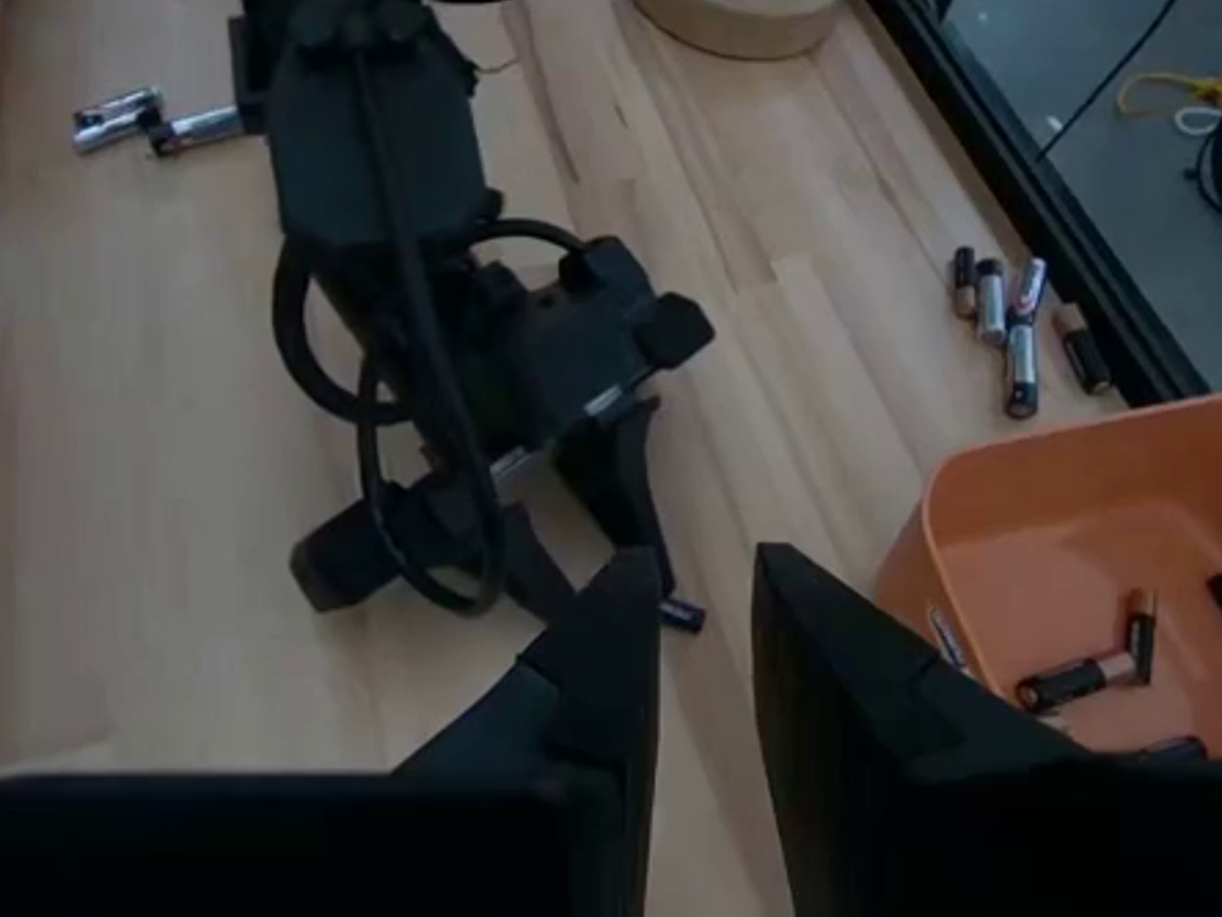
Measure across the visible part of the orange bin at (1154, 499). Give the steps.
Actual size ≈ 13.7 cm
Edge pixels: (1172, 406), (1172, 736)
Apparent size = 736 - 406 = 330 px
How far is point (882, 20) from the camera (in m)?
0.59
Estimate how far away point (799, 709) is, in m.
0.08
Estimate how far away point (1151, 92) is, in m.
2.03
